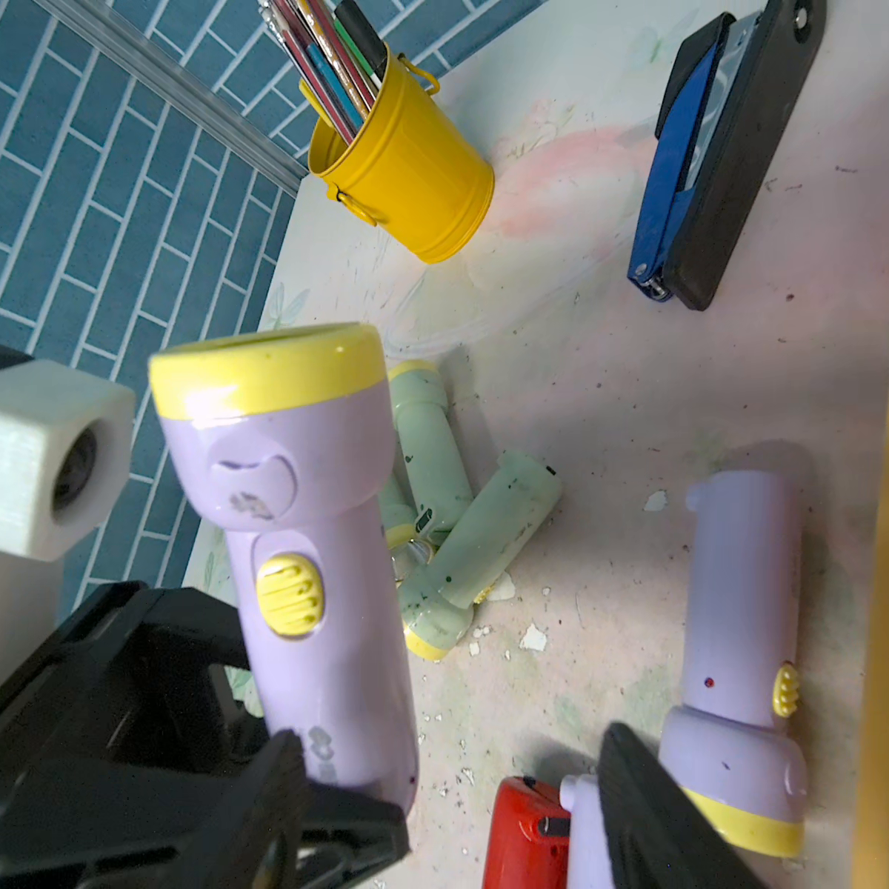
(1) Robot: what's my move to the dark blue stapler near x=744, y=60 in my own frame, on all axes? Answer in a sentence.
Solution: It needs 5.7 inches to the right, 5.6 inches up and 9.2 inches forward.
